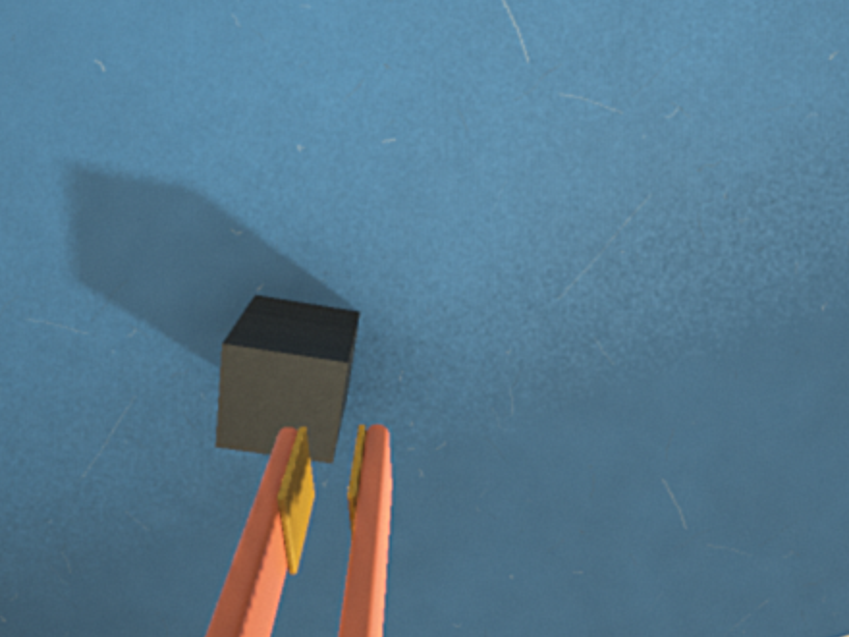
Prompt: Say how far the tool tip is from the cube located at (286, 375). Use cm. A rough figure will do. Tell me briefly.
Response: Approximately 11 cm.

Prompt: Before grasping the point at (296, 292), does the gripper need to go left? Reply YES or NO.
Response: YES

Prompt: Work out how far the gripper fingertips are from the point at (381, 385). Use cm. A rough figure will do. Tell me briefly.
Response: About 15 cm from the point at (381, 385).

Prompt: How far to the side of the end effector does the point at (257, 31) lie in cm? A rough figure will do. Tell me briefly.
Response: Probably 4 cm to the left.

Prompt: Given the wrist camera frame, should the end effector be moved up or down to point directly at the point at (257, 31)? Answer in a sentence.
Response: Camera frame says up.

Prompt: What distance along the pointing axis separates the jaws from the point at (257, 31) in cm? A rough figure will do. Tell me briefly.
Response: Something like 14 cm.

